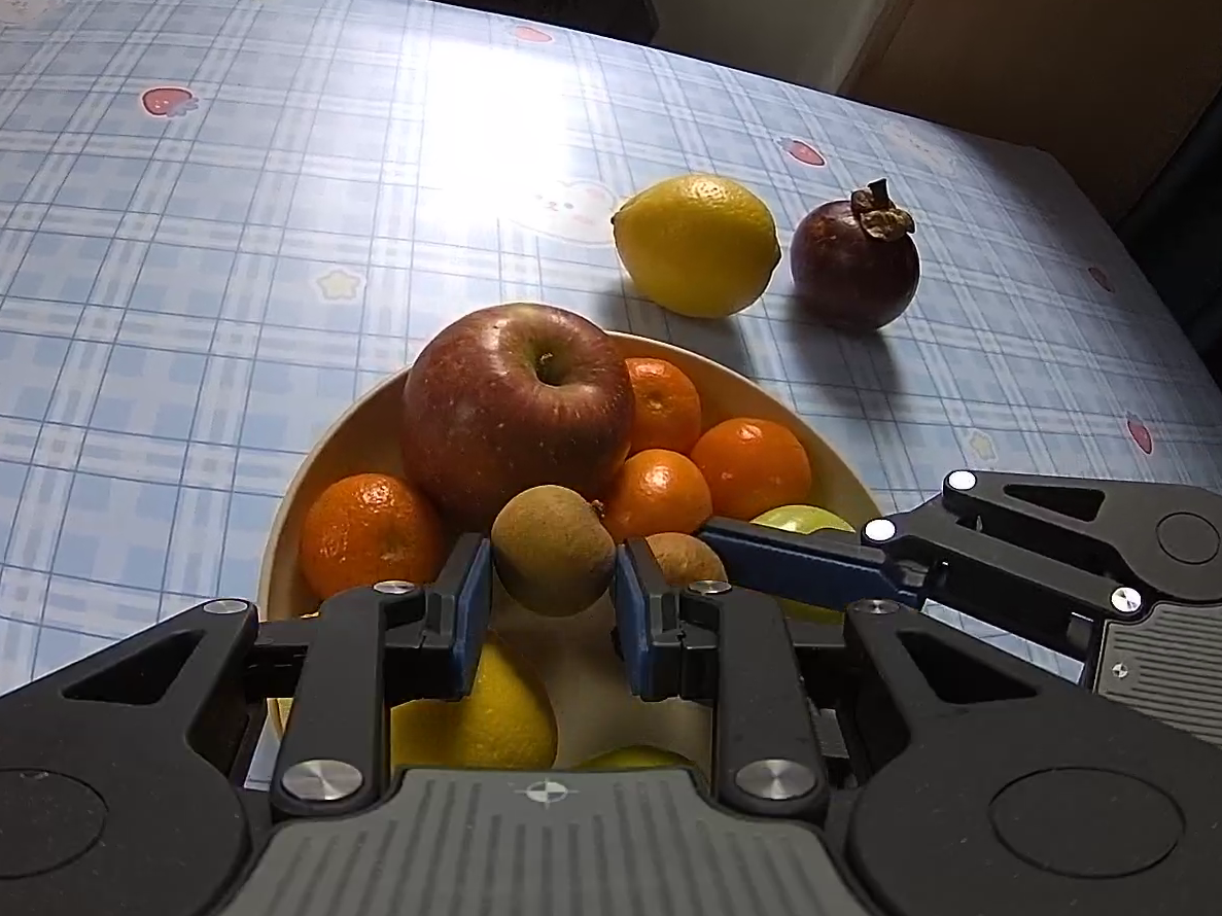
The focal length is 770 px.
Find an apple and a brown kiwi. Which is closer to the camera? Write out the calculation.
Apple: pixel (519, 416), depth: about 18.3 cm
Brown kiwi: pixel (555, 550), depth: about 14.0 cm
Comparison: 14.0 < 18.3
Closer: brown kiwi
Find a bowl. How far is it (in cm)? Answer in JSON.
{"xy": [312, 481], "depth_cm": 19.3}
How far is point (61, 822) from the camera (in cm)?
4.8
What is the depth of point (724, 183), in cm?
28.0
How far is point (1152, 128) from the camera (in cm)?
53.1
